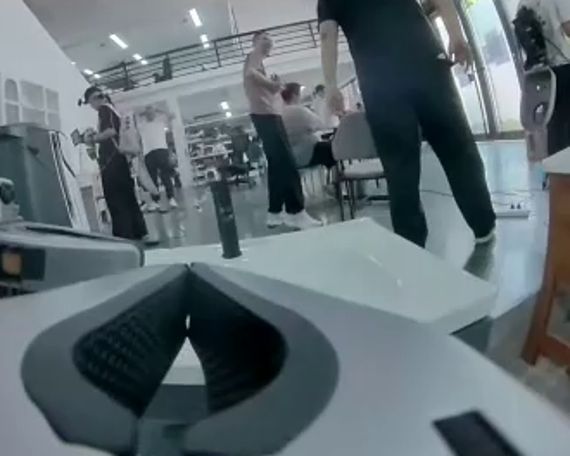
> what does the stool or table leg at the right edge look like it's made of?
brown wood, by the look of it
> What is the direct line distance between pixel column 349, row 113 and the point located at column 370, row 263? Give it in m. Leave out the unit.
1.21
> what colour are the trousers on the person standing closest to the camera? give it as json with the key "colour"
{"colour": "black"}
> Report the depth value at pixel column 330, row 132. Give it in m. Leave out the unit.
2.76
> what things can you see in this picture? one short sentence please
there are several people, a chair, a white table with a dark upright cylinder on it, a railing, ceiling lights and dark gripper fingers up close.
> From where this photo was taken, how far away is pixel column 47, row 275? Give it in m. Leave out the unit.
0.12
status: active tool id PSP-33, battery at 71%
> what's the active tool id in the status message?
it's PSP-33
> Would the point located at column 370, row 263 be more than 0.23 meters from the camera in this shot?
Yes.
